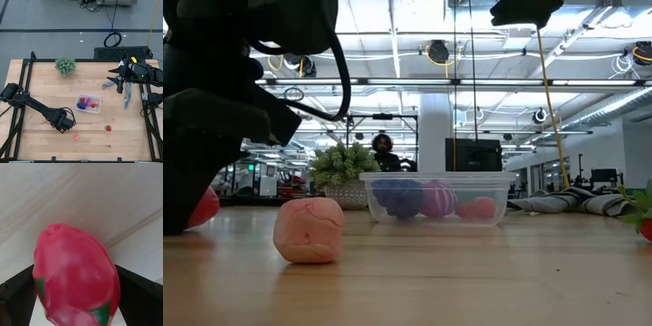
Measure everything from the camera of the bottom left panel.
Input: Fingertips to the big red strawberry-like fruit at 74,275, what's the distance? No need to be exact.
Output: approximately 4 centimetres
